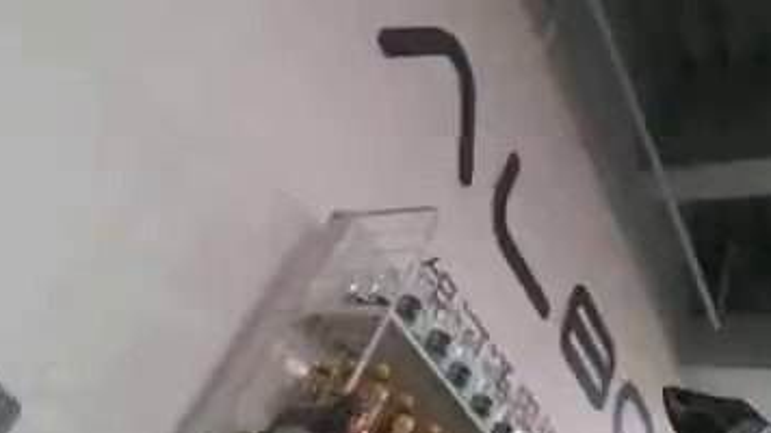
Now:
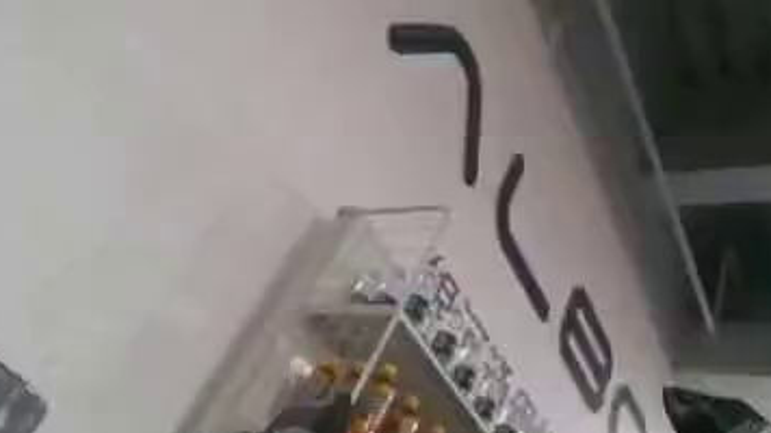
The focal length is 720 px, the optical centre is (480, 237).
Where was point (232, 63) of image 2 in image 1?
[224, 70]
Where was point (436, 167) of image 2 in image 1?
[431, 168]
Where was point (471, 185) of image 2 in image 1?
[466, 185]
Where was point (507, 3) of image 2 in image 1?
[500, 3]
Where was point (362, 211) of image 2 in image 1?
[355, 213]
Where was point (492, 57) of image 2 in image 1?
[485, 58]
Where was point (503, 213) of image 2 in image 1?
[500, 212]
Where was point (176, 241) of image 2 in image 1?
[172, 248]
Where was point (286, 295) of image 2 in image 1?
[282, 298]
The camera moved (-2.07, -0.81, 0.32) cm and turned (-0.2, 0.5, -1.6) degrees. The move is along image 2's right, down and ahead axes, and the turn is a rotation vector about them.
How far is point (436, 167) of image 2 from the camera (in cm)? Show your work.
Same point in image 1: (431, 168)
Lens distortion: small
Corrected for the turn = (431, 168) rotated by (0.2, -0.5, 1.6) degrees = (427, 164)
Disparity in x = 427 - 436 = -9 px, too small to triangulate
Estimated depth: about 192.2 cm
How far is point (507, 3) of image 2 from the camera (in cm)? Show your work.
Same point in image 1: (500, 3)
Lens distortion: small
Corrected for the turn = (500, 3) rotated by (0.2, -0.5, 1.6) degrees = (500, 1)
Disparity in x = 500 - 507 = -7 px, too small to triangulate
Estimated depth: about 225.6 cm
